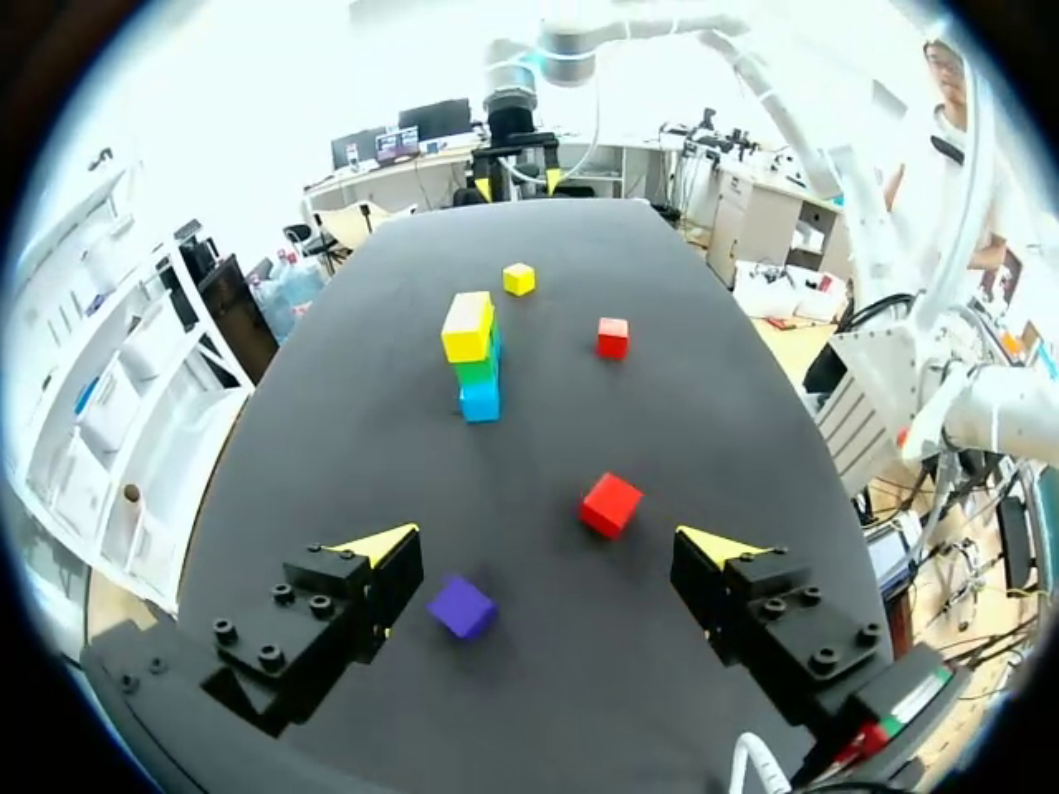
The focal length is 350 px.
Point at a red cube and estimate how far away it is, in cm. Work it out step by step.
Pixel: (613, 500)
Edge pixels: (595, 527), (624, 481)
Size in pixels = √((624 − 595)² + (527 − 481)²) = 54 px
Real size ≈ 3.8 cm
Distance from the camera = focal length × real size / size in pixels = 350 × 3.8 / 54 = 24.6 cm
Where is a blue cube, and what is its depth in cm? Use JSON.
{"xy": [480, 397], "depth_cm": 29.4}
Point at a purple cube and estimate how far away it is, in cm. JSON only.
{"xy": [460, 607], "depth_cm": 18.3}
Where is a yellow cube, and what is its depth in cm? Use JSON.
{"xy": [469, 321], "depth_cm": 26.6}
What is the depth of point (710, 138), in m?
1.522
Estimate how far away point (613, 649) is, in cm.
18.3
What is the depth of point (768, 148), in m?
1.568
